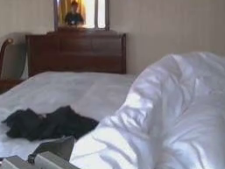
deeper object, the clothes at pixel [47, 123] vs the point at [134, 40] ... point at [134, 40]
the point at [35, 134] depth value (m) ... 1.121
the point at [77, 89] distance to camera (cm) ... 189.1
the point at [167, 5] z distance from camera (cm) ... 422.3
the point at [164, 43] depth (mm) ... 4304
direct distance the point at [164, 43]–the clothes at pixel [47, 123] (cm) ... 333.4
